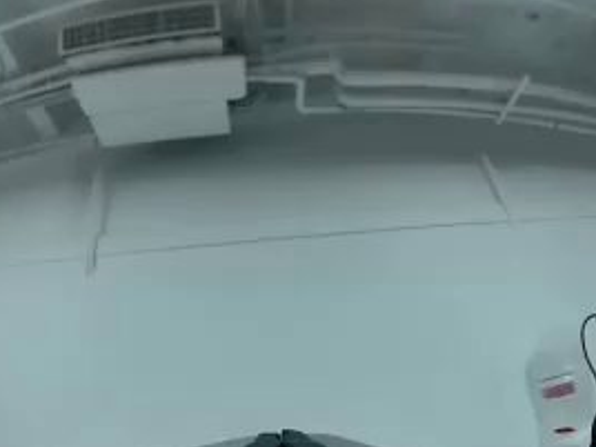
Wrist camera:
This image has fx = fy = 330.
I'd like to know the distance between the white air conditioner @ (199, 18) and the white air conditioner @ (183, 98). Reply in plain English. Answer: The direct distance between the white air conditioner @ (199, 18) and the white air conditioner @ (183, 98) works out to 45.1 cm.
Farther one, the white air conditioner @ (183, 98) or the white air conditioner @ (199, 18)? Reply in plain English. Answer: In terms of distance to the camera, between the white air conditioner @ (183, 98) and the white air conditioner @ (199, 18) the larger belongs to the white air conditioner @ (183, 98).
